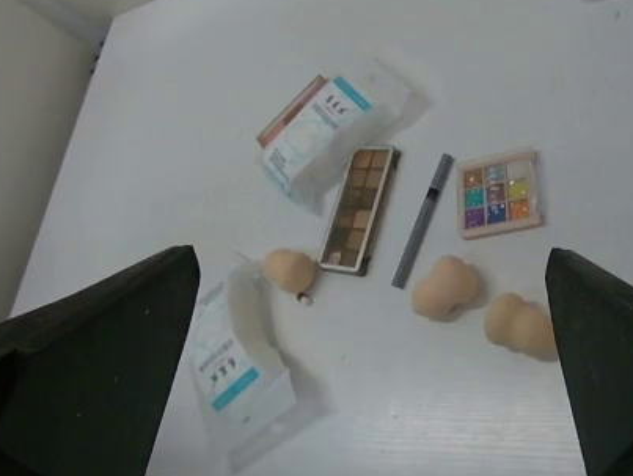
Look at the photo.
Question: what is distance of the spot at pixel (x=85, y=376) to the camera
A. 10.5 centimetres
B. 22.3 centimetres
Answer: A

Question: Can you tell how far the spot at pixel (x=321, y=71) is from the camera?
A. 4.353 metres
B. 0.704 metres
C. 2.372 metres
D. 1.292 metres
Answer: B

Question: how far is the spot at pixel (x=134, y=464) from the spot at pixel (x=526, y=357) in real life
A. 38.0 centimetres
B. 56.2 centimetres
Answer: A

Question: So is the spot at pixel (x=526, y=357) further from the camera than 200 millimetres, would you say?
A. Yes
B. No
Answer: A

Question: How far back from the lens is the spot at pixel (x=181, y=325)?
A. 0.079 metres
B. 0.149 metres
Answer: B

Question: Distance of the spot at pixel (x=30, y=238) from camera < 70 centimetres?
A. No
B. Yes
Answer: A

